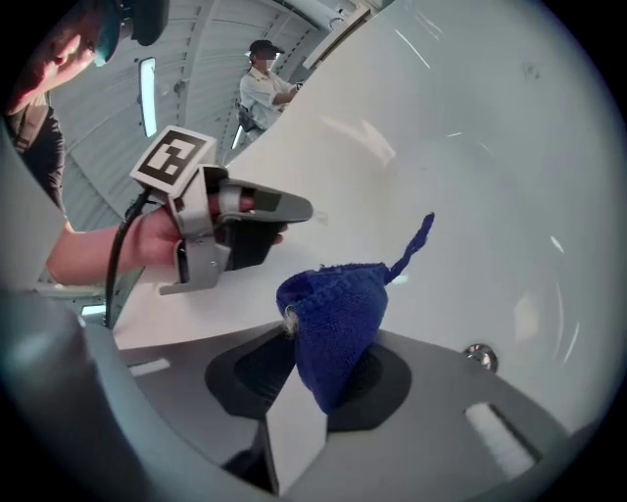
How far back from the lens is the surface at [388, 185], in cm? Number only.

50.4

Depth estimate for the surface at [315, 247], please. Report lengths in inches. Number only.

12.3

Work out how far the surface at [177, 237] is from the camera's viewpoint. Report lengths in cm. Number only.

10.8

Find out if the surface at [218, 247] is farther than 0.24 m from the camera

no

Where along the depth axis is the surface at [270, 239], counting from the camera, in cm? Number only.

18.2

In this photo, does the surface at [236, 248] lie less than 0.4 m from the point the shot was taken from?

yes

